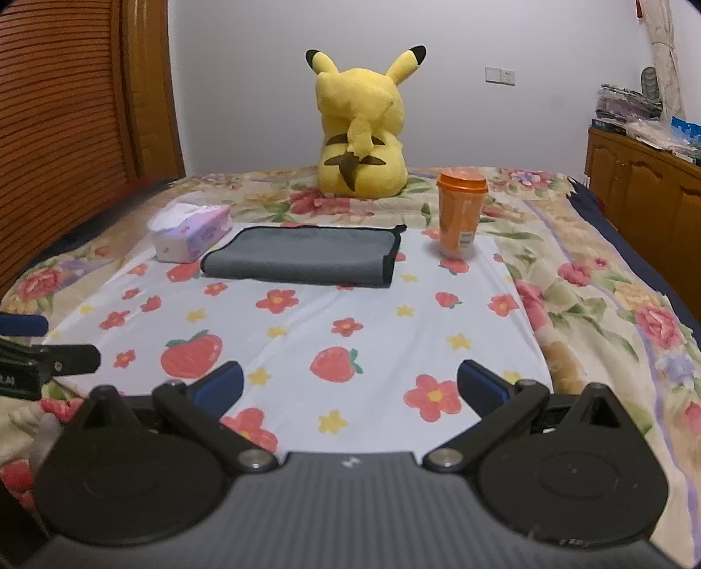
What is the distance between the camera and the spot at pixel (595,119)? 1.27 m
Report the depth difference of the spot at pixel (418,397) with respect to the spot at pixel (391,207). -0.45 m
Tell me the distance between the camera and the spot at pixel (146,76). 1.33 m
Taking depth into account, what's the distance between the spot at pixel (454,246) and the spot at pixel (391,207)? 0.28 m
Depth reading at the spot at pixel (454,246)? 0.50 m
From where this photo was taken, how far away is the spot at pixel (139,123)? 1.40 m
